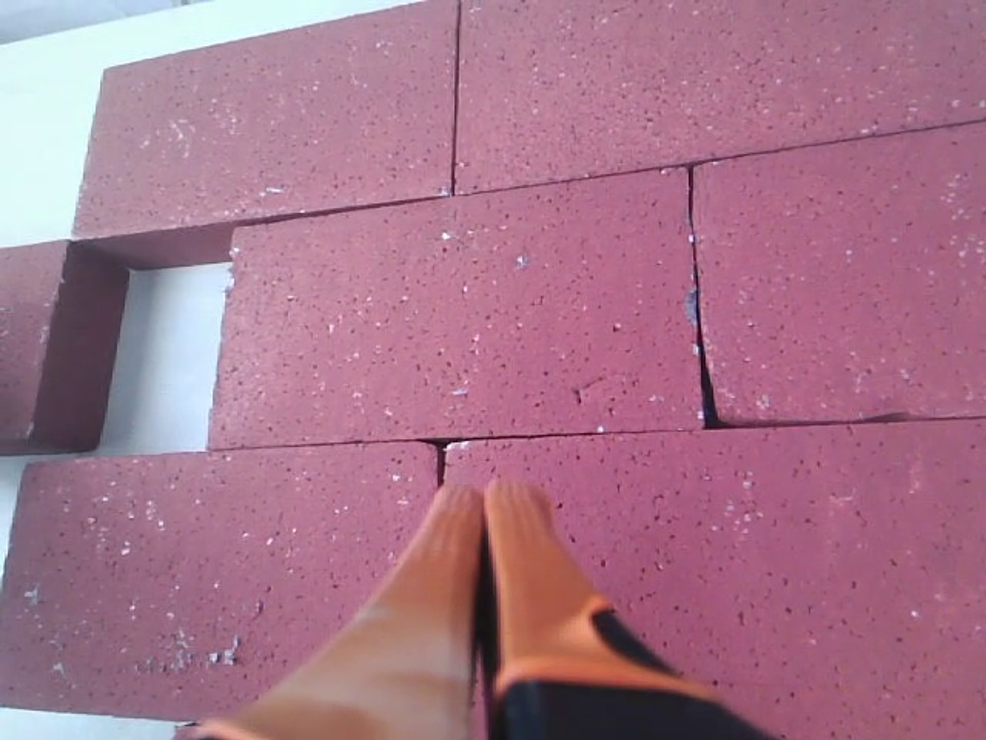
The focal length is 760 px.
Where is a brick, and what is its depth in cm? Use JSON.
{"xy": [843, 250], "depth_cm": 30.7}
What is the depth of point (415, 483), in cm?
33.8
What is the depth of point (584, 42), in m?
0.373
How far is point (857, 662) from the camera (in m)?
0.267
